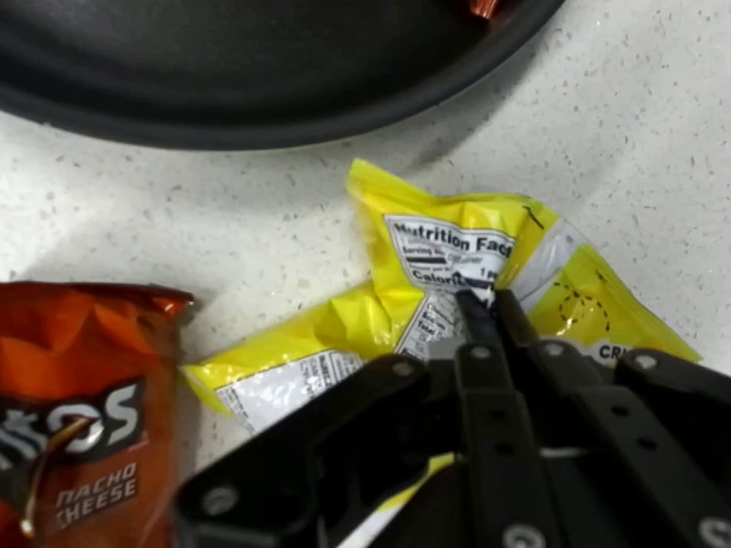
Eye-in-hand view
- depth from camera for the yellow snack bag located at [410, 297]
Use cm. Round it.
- 19 centimetres.
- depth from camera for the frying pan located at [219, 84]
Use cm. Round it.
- 19 centimetres.
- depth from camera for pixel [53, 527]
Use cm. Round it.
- 15 centimetres.
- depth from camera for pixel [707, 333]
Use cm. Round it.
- 28 centimetres.
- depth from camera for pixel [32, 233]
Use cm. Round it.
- 19 centimetres.
